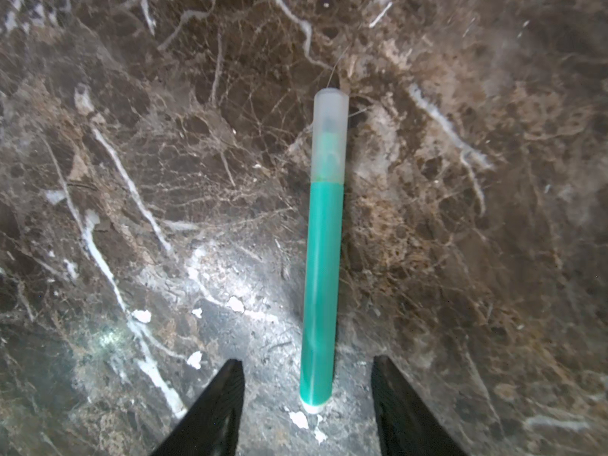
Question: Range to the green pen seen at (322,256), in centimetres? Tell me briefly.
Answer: The camera is separated from the green pen seen at (322,256) by 11.2 cm.

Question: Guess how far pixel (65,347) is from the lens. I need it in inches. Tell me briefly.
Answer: In camera coordinates, pixel (65,347) has a depth of 6.3 in.

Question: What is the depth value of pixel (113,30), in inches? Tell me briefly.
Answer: From the viewpoint of this photo, pixel (113,30) is 5.5 in away.

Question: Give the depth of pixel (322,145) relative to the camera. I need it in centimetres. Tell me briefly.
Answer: Pixel (322,145) has a depth from the camera of 10.9 cm.

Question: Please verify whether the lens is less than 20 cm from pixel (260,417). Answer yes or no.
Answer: yes

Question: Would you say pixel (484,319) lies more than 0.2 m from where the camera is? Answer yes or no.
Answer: no

